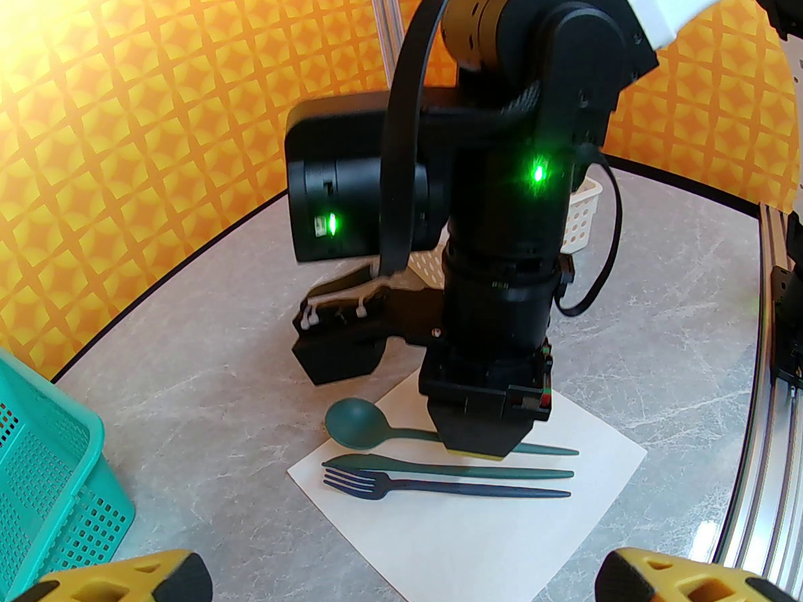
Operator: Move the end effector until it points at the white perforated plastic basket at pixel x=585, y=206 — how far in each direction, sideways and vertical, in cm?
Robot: right 22.2 cm, up 2.4 cm
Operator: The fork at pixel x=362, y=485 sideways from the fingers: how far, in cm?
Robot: left 0.8 cm
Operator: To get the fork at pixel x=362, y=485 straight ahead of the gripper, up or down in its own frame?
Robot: down
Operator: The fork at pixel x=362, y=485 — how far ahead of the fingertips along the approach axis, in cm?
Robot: roughly 18.2 cm
